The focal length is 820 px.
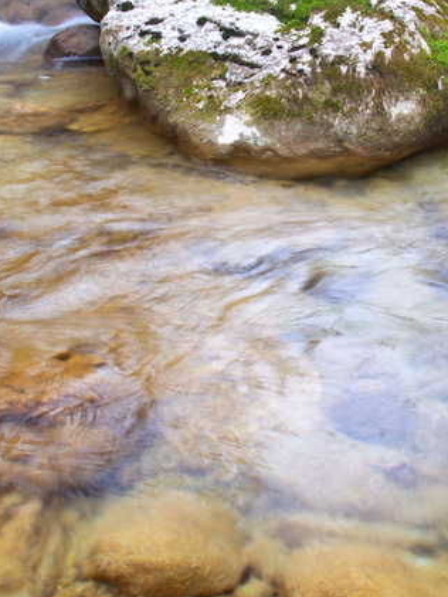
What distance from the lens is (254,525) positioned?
97.7 inches

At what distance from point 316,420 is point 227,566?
70 cm

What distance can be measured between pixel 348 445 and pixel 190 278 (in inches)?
48.6

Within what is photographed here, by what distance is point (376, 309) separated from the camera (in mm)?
3535

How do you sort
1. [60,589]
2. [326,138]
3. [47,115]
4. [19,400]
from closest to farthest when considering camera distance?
[60,589] → [19,400] → [326,138] → [47,115]

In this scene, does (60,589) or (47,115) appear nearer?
(60,589)

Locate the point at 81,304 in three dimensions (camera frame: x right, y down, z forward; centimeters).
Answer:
(-58, 2, 352)

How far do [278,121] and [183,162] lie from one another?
0.59 metres

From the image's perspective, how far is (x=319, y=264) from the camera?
380 centimetres

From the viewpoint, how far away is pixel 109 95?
5.37 metres

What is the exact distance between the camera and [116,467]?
8.82ft

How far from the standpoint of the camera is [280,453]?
2749 millimetres

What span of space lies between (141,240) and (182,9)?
1.74 m

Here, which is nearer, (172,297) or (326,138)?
(172,297)

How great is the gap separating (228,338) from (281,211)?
3.39 feet

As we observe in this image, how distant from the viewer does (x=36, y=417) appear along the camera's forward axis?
2.84 meters

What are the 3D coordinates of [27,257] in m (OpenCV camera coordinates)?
(-0.87, -0.19, 3.86)

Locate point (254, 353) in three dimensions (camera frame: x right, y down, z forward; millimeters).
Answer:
(126, 212, 3248)

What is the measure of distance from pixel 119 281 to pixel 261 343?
0.74m

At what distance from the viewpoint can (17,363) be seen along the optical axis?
3128 mm

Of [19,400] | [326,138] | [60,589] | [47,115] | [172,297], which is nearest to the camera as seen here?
[60,589]

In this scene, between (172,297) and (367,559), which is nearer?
(367,559)

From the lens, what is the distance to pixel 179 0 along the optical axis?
195 inches
